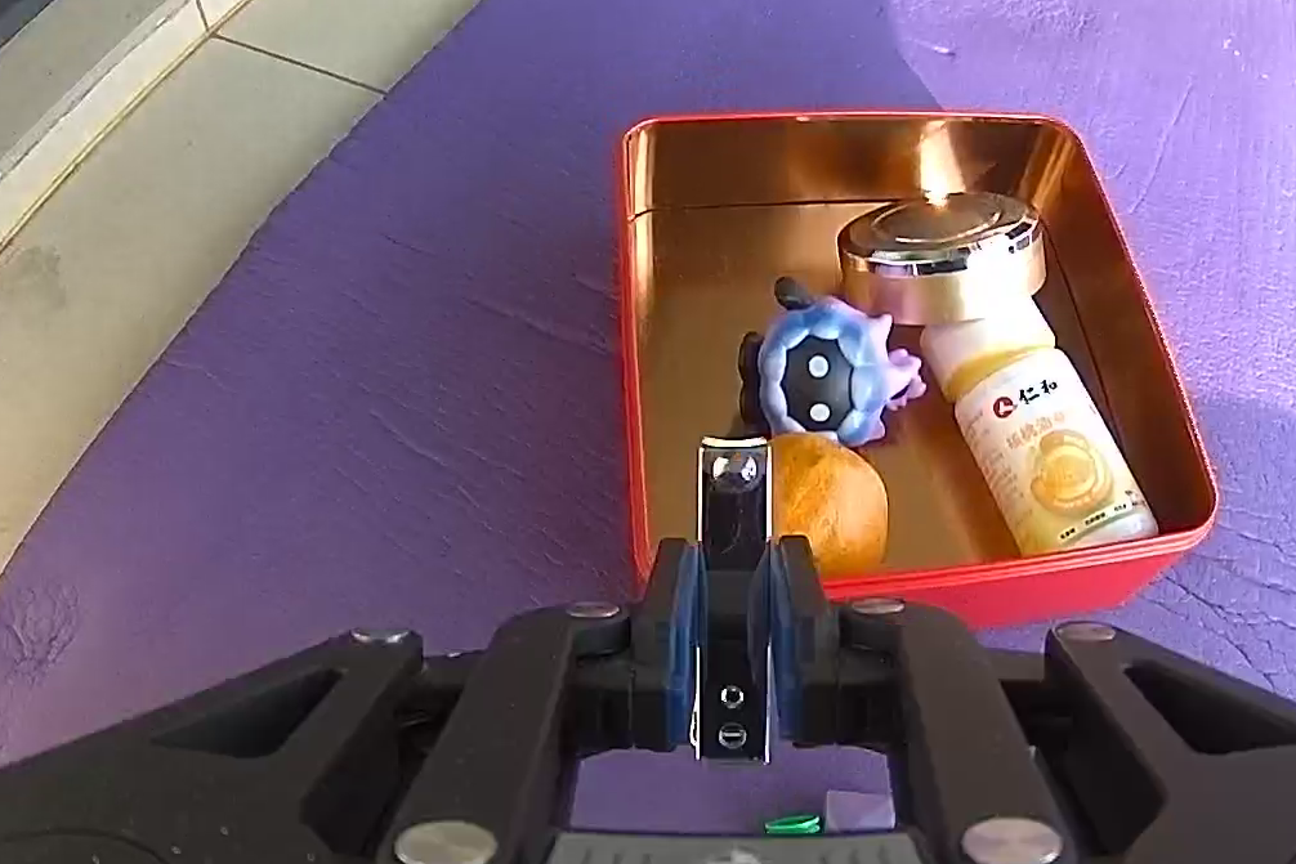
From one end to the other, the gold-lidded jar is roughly 7 cm.
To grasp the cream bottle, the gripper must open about 4 cm.
